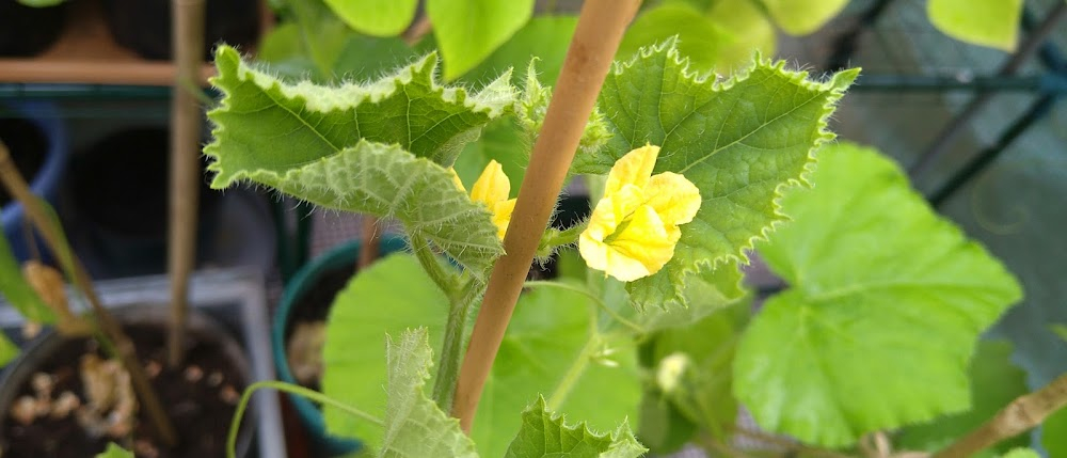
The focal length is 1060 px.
Tell me how far it is between the flower petal @ <646, 241> and the green leaf @ <340, 116>. [cm] No need to be exact. Tell me briefly.

Somewhere around 9 cm.

Looking at this photo, what's the depth of the green leaf @ <340, 116>? [cm] No need to be exact. Tell me briefly.

Estimated at 27 cm.

closer to camera: the plant stem @ <455, 343> or the spot at pixel <245, 107>? Tell me briefly.

The spot at pixel <245, 107>.

